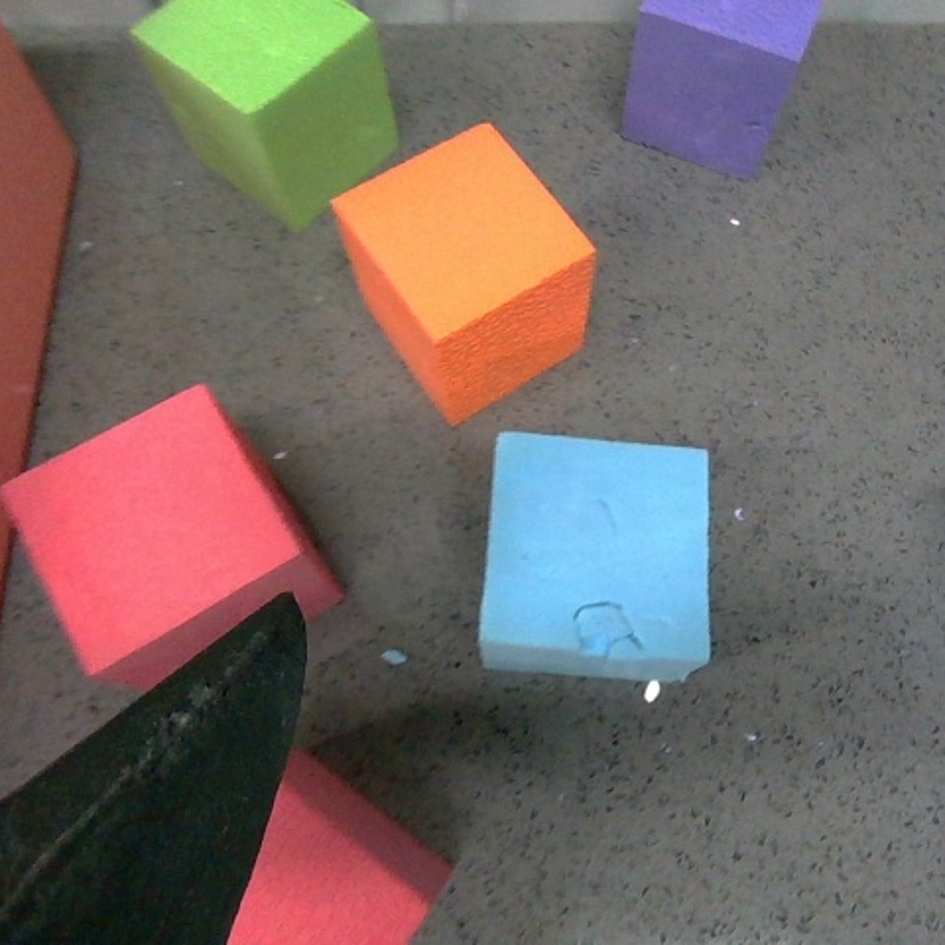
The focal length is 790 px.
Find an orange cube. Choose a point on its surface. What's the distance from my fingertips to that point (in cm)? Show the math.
Where the fingertips would meet: pixel (634, 626), depth ≈ 10.2 cm
Orange cube: pixel (473, 266), depth ≈ 23.2 cm
Forward = object depth − fingertip depth = 23.2 − 10.2 = 13.0 cm
Right of the fingertips ≈ -3.4 cm
Down from the fingertips ≈ -8.3 cm
Total distance = √(forward² + right² + down²) = √(13.0² + (-3.4)² + (-8.3)²) = 15.8 cm
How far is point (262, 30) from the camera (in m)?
0.265
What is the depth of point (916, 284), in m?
0.318
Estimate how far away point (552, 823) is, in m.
0.232
